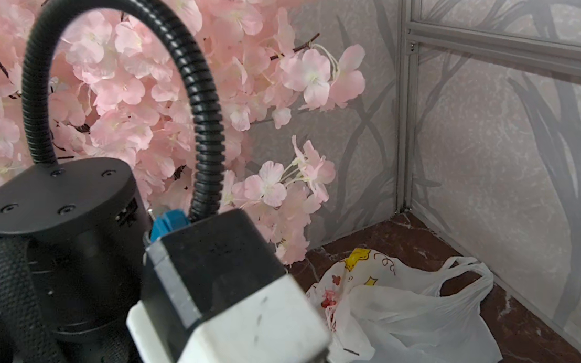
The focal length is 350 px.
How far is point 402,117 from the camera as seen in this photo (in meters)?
0.78

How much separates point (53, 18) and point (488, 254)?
2.468 ft

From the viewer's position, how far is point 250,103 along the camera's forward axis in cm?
32.1

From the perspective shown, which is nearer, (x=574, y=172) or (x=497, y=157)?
(x=574, y=172)

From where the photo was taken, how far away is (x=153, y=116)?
0.34 meters

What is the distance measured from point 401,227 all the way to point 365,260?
240 millimetres

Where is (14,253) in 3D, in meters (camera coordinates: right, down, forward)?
(-0.096, 0.023, 0.129)

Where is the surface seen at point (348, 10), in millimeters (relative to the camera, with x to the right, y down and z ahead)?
(111, -303, 659)

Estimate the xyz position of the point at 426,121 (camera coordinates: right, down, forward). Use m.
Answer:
(0.293, -0.120, 0.742)

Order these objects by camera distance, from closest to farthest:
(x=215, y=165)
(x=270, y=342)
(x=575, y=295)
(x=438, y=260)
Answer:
(x=270, y=342) < (x=215, y=165) < (x=575, y=295) < (x=438, y=260)

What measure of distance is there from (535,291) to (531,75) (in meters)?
0.34

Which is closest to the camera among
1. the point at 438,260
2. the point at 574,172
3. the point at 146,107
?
the point at 146,107

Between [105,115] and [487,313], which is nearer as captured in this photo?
[105,115]

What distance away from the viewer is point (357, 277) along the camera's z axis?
587 millimetres

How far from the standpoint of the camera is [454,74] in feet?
2.09

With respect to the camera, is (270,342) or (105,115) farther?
(105,115)

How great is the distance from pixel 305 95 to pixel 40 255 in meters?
0.20

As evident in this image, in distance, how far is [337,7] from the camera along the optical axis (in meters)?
0.65

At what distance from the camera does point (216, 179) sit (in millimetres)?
104

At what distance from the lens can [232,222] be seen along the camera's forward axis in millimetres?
93

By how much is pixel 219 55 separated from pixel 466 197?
0.58 m

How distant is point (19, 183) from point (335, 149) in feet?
2.17

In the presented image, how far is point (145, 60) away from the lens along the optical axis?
0.29 metres
